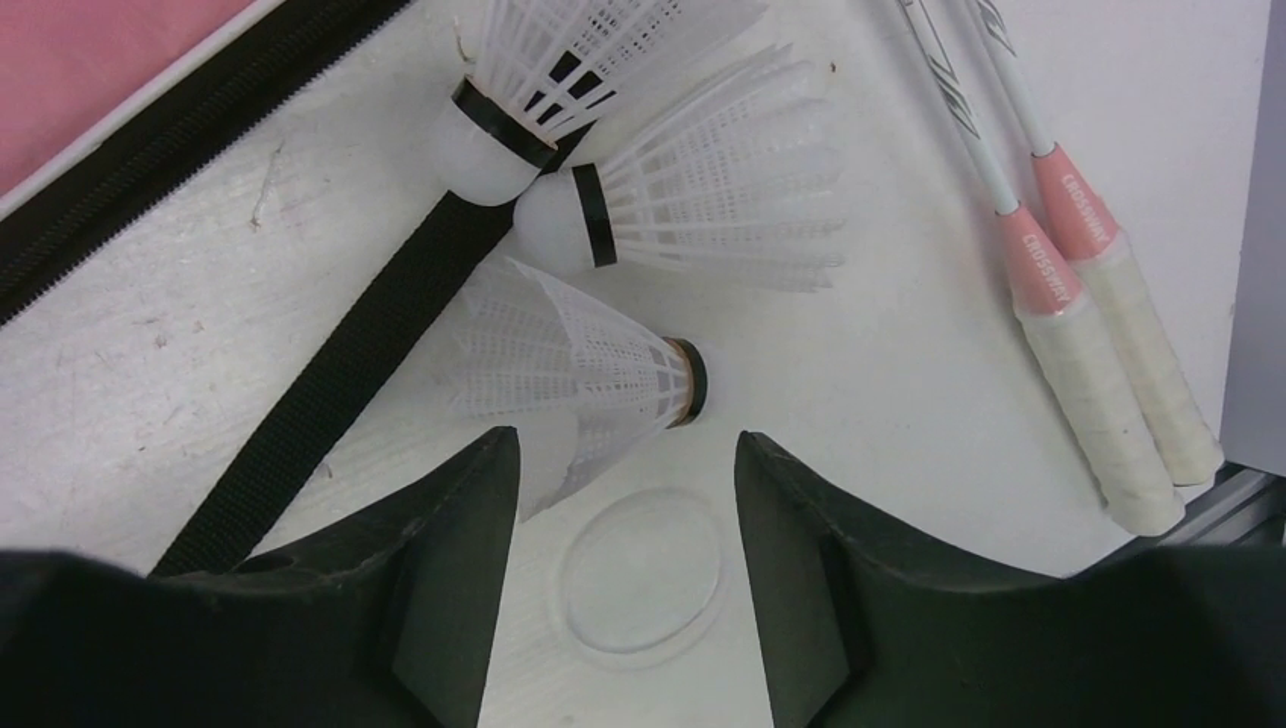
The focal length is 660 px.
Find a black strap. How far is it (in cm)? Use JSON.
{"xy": [413, 288], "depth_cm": 17.1}
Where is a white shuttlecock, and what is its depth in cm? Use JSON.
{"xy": [707, 200], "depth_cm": 15.5}
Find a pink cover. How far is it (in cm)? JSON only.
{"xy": [87, 49], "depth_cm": 12.3}
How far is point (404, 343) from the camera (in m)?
0.17
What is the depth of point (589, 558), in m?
0.22
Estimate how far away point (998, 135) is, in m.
0.23
